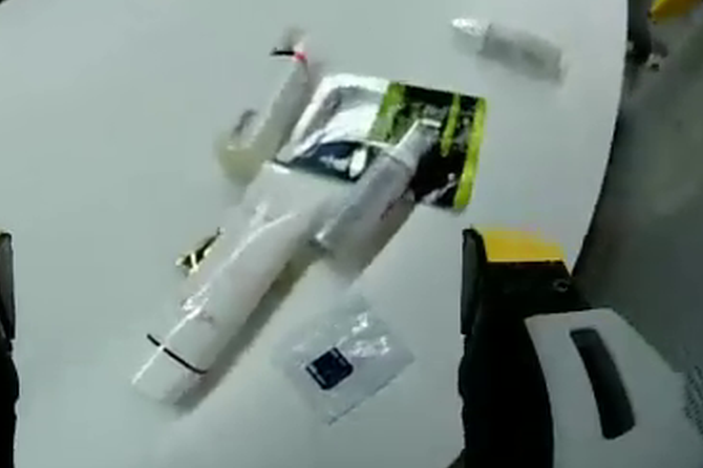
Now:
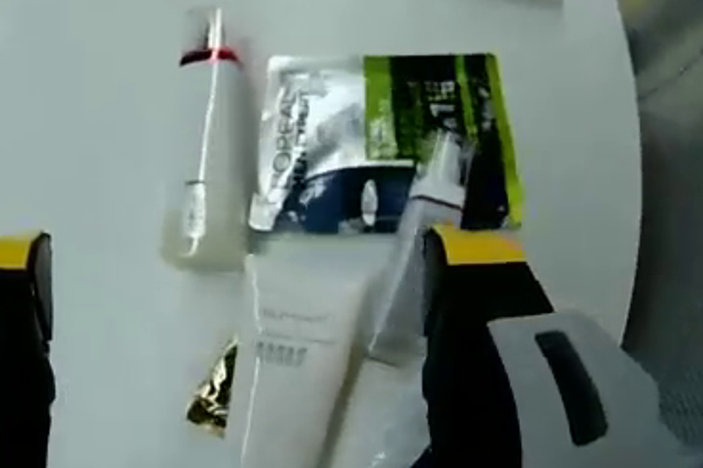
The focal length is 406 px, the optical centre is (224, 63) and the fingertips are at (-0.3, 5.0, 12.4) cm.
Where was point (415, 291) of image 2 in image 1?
[360, 220]
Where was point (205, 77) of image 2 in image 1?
[281, 64]
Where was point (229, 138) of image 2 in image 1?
[283, 108]
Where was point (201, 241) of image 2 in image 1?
[240, 145]
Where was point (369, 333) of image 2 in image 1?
[316, 233]
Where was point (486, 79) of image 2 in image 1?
[473, 113]
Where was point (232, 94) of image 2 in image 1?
[297, 84]
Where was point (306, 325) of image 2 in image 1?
[278, 211]
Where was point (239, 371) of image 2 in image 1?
[223, 233]
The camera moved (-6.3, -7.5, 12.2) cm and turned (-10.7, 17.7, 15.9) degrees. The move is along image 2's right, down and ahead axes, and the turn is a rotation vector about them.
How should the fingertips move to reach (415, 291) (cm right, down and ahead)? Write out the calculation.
In image 1: (360, 220)
Lens distortion: too large to triangulate
Depth by eye: about 14.9 cm
Right of the camera: about 8.7 cm
Down from the camera: about 10.4 cm
From the fingertips = (right, down, depth) - fingertips = (8.7, 10.4, 14.9) - (-0.3, 5.0, 12.4) = (9.0, 5.4, 2.5) cm
Between the fingers? no
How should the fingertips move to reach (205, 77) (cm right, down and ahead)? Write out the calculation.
In image 1: (281, 64)
Lens distortion: small
Without the rotation = (281, 64) rotated by (10.7, -17.7, -15.9) degrees = (143, -11)
Shift in y = -11 - 77 = -88 px
Pixels from centre = -11 - 63 = -74 px
Depth = (focal length * move down - pixels from centre * move ahead) / shift = (406 * (-7.5) - (-74) * 12.2) / (-88) = (-3045 - (-902.8)) / (-88) = -2142.2 / (-88) = 24.3 cm
Right of the camera = (x - centre x) * depth / focal length = (205 - 224) * 24.3 / 406 = -1.1 cm
Down from the camera = (y - centre y) * depth / focal length = (77 - 63) * 24.3 / 406 = 0.8 cm
From the fingertips = (right, down, depth) - fingertips = (-1.1, 0.8, 24.3) - (-0.3, 5.0, 12.4) = (-0.8, -4.2, 11.9) cm
Between the fingers? no
